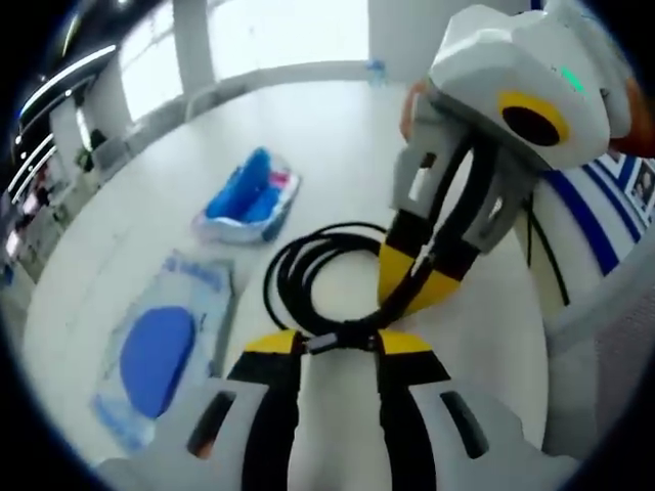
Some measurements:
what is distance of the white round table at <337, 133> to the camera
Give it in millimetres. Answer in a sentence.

Along the camera's viewing axis, the white round table at <337, 133> is 410mm out.

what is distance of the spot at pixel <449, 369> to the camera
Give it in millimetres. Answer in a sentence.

Along the camera's viewing axis, the spot at pixel <449, 369> is 119mm out.

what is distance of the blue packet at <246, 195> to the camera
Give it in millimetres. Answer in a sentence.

Along the camera's viewing axis, the blue packet at <246, 195> is 234mm out.

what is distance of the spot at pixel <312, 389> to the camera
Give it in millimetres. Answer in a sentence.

Along the camera's viewing axis, the spot at pixel <312, 389> is 118mm out.

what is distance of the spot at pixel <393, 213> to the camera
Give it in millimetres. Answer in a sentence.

Along the camera's viewing axis, the spot at pixel <393, 213> is 231mm out.

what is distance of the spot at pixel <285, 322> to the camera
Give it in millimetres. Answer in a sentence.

Along the camera's viewing axis, the spot at pixel <285, 322> is 152mm out.

